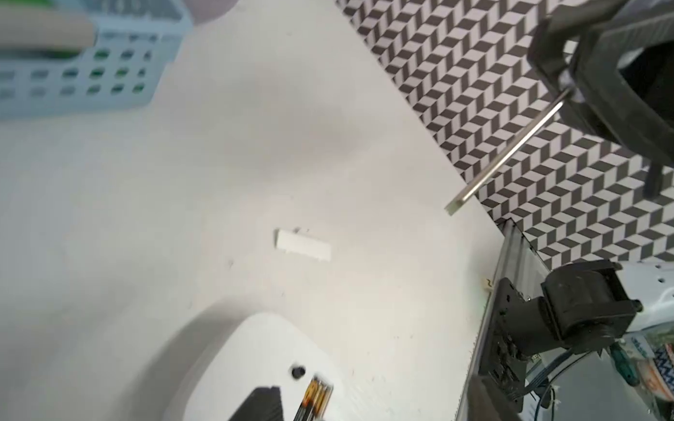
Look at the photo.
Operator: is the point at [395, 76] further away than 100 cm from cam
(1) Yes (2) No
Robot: (2)
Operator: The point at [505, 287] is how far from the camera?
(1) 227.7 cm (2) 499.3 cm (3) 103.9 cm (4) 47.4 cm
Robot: (4)
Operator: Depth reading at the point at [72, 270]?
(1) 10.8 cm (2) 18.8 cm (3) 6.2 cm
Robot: (2)
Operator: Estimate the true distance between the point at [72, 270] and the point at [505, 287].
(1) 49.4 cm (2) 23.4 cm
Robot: (1)
